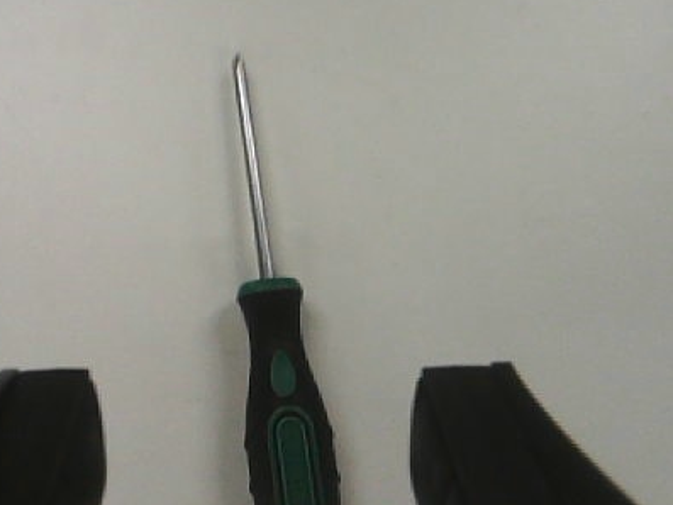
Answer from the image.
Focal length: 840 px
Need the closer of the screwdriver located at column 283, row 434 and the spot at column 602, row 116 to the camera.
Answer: The screwdriver located at column 283, row 434, I think.
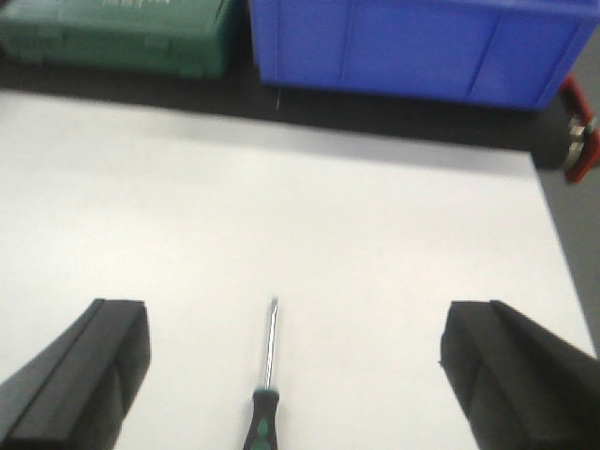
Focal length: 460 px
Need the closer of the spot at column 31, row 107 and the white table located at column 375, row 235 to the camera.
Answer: The white table located at column 375, row 235, I think.
